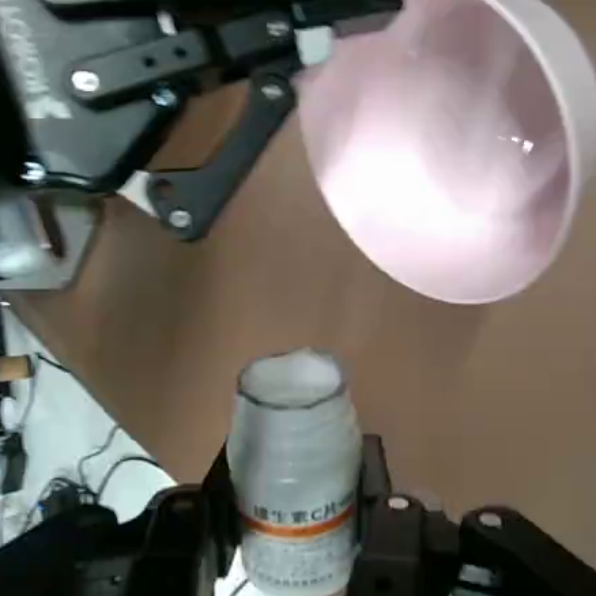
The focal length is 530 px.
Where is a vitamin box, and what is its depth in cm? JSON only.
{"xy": [293, 479], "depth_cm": 11.9}
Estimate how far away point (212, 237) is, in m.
0.596
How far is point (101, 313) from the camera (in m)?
0.772
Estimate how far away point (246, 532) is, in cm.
12.5
